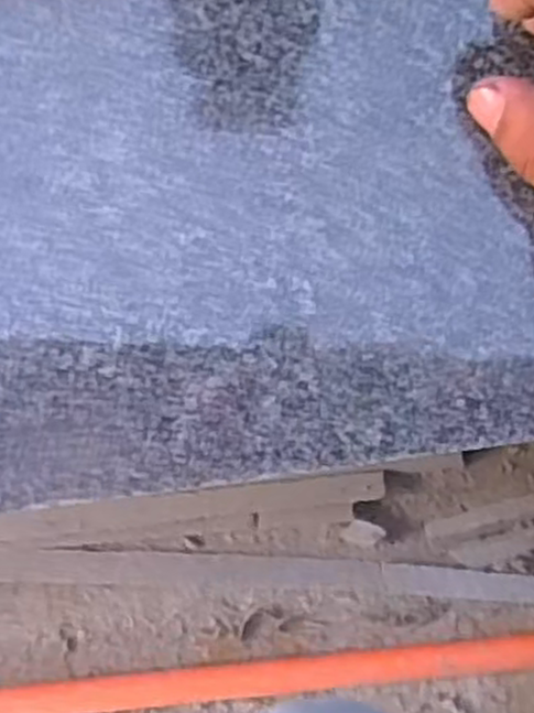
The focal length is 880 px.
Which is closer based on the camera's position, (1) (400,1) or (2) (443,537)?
(1) (400,1)

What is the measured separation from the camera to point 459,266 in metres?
0.268

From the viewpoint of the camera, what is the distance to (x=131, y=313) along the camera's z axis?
0.883ft

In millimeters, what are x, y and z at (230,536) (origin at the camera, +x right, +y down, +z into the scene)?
(-22, 110, 535)

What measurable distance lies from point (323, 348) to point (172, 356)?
0.046 metres

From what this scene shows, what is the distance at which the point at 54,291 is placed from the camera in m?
0.270

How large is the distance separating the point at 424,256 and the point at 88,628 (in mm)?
376

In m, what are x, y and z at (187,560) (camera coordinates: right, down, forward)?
(-0.049, 0.126, 0.538)

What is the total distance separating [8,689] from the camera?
53.8 cm

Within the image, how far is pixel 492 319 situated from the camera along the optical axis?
26.7 cm

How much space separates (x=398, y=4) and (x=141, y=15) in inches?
3.13

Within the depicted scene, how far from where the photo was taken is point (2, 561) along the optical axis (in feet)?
1.741

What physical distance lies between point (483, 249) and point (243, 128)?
3.25 inches

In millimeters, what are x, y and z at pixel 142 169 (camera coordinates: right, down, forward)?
(-39, -58, 271)

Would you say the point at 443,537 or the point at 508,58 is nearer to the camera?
the point at 508,58

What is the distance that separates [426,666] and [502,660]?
0.045m

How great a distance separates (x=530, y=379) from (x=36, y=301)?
0.153m

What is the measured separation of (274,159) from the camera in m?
0.270

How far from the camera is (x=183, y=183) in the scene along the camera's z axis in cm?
27.0

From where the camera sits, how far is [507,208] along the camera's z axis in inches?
10.56
